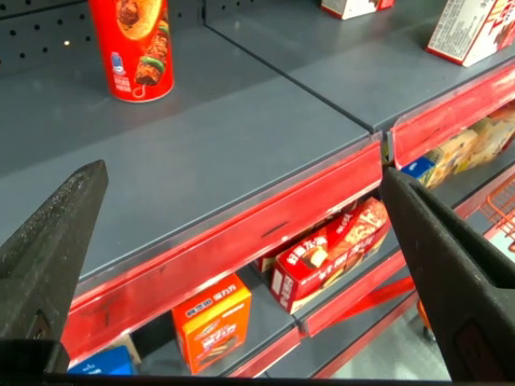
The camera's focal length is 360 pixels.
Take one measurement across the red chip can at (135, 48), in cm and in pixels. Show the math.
True span ≈ 6.3 cm
Edges: (101, 51), (171, 45)
Apparent span = √((171 - 101)² + (51 - 45)²) = 70 px
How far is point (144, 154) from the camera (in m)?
0.30
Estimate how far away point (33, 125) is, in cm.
32.8
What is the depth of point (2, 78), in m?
0.39
